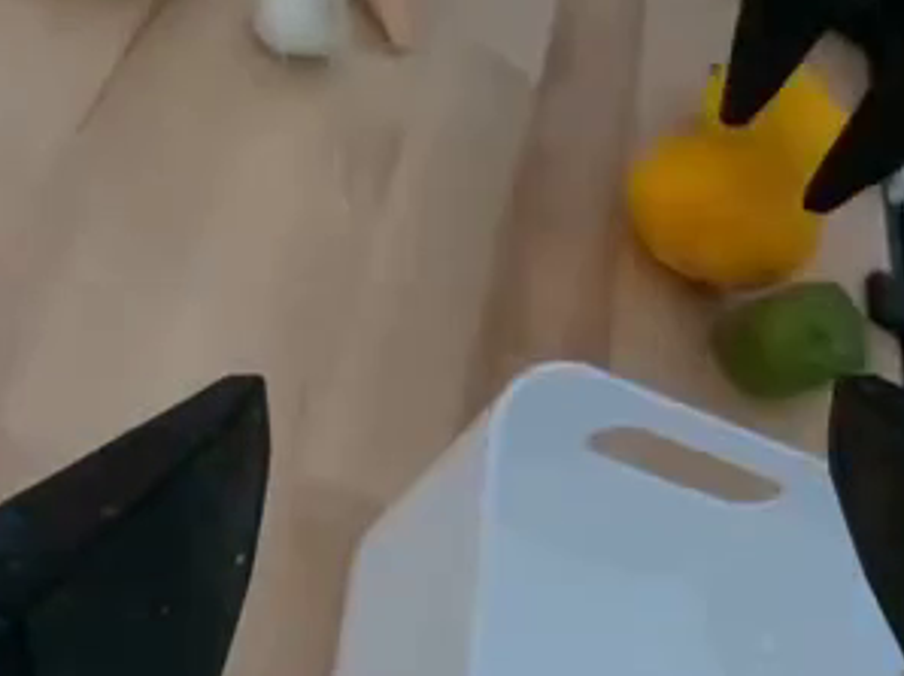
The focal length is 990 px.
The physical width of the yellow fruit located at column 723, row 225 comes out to 2.6 inches.
